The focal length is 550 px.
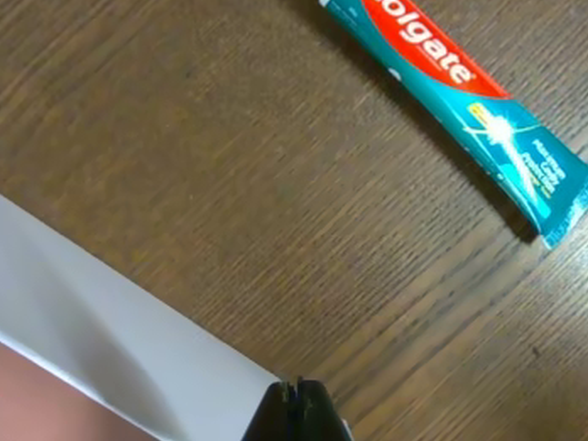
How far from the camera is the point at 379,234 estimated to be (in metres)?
0.208

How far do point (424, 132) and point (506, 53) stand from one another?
1.72 inches

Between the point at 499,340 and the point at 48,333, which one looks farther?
the point at 499,340

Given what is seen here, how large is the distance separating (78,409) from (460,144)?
0.565ft

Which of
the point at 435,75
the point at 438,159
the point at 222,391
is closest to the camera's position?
the point at 222,391

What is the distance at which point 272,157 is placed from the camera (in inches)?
8.03

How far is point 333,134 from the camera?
205 millimetres

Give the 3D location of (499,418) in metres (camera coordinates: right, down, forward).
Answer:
(0.081, 0.078, 0.215)

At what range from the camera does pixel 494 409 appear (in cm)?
21.5

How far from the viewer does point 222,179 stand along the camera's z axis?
0.668 feet

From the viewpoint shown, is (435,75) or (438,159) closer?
(435,75)

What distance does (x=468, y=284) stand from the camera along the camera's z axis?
211 mm

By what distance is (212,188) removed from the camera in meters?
0.203

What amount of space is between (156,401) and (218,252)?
81 millimetres

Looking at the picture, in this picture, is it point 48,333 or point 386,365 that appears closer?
point 48,333

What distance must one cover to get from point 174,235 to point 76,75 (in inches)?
2.67

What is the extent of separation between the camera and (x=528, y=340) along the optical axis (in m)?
0.214

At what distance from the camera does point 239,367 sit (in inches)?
7.56

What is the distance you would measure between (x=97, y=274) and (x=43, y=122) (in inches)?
2.37

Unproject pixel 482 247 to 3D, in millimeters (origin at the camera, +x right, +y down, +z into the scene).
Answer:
(73, 10, 210)

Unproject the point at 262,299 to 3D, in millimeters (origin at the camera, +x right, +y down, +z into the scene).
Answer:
(-12, 30, 207)

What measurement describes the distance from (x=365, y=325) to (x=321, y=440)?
142mm

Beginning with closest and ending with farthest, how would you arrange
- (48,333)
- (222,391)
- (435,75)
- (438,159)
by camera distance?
1. (48,333)
2. (222,391)
3. (435,75)
4. (438,159)
